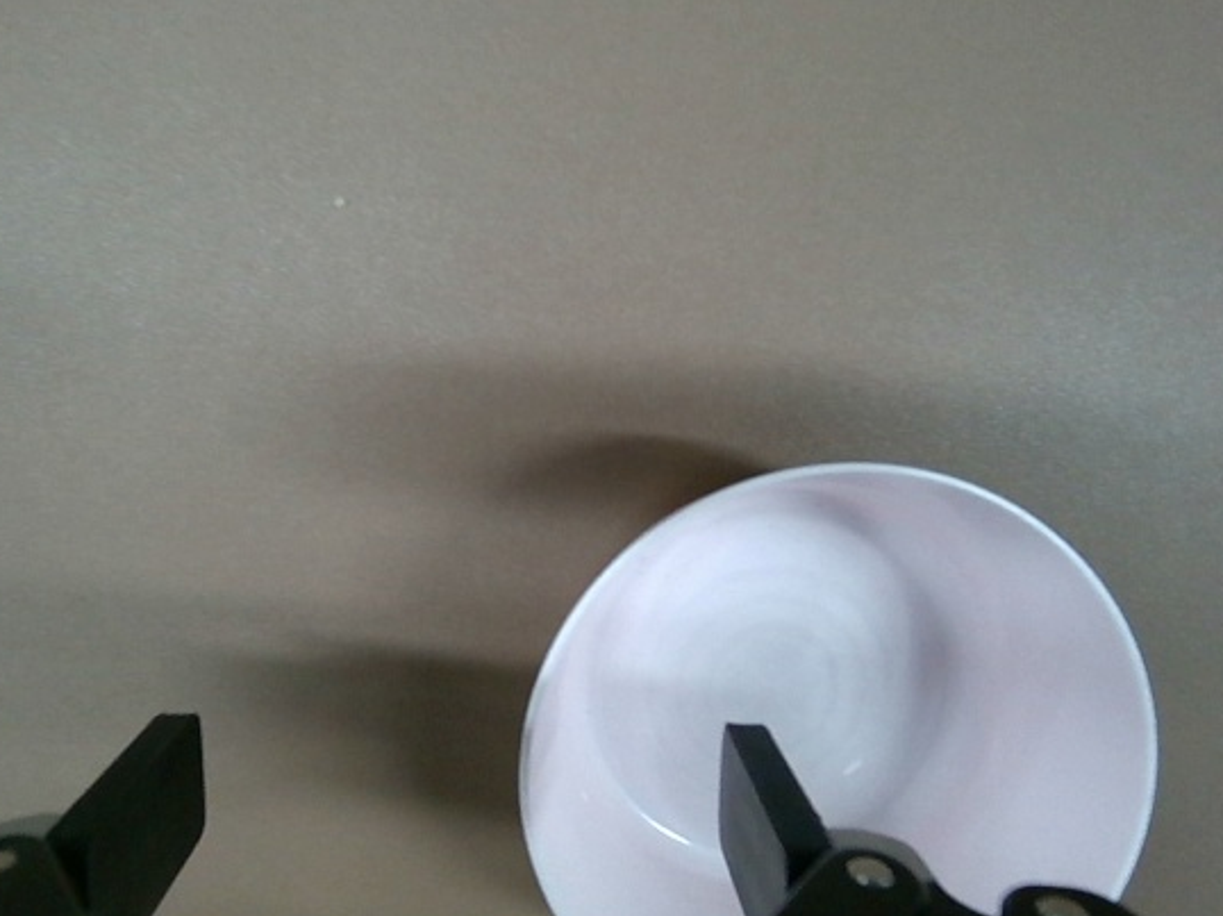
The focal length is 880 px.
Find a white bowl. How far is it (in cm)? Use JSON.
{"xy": [937, 664], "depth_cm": 19.7}
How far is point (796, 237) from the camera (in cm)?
19.8
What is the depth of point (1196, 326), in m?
0.201
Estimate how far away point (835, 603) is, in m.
0.194
